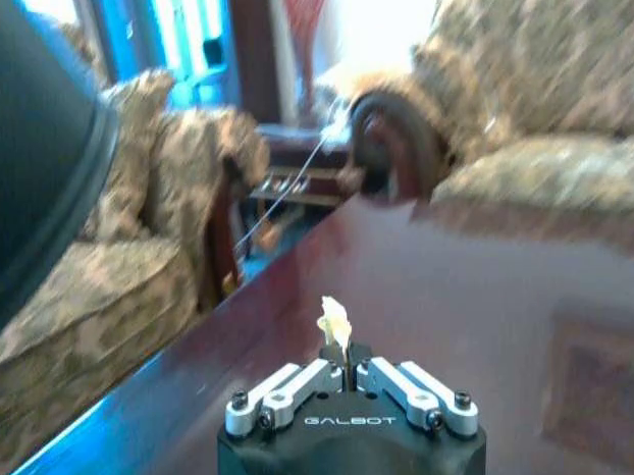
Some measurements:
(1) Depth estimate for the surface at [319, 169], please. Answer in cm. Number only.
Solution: 137.1
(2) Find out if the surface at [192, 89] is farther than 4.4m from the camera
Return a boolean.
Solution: False
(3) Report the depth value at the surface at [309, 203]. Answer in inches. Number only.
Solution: 57.7
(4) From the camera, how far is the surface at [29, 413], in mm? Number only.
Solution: 571
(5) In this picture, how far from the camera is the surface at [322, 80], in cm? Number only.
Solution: 167.4
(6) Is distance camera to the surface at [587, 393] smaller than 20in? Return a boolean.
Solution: True
